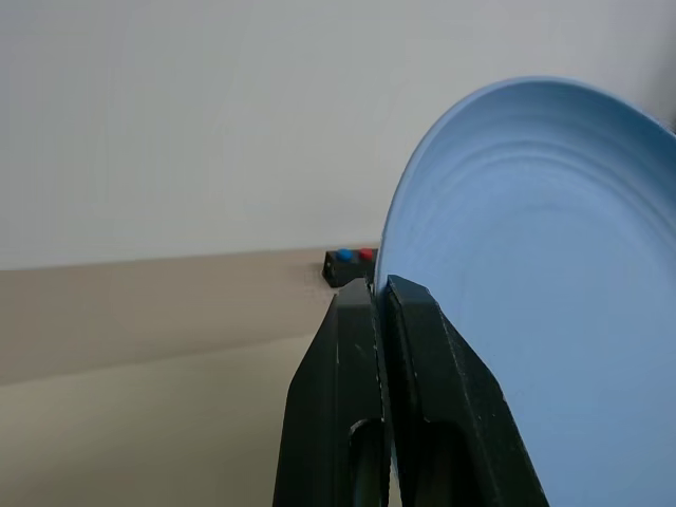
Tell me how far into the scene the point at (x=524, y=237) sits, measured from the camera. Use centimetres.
14.8 cm
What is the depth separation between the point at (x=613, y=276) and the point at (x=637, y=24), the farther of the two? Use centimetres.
63.6 cm
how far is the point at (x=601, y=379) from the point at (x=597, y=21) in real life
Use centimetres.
87.1 cm
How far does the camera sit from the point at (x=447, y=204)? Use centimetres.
13.2 cm
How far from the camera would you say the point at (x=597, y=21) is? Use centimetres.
75.7 cm
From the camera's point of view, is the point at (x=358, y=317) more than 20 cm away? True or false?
false
